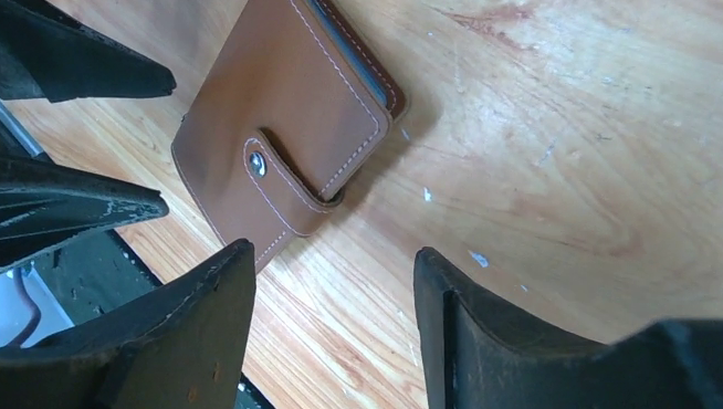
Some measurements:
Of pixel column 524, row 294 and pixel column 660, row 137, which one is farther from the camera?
pixel column 524, row 294
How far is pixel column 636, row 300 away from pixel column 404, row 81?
approximately 0.091 metres
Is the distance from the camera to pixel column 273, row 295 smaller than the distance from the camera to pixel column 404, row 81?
nope
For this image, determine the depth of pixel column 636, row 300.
approximately 0.125 metres
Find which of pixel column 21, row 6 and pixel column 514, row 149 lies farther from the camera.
pixel column 21, row 6
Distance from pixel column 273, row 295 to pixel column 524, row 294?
approximately 0.118 metres
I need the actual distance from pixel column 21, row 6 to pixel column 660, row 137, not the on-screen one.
approximately 0.209 metres
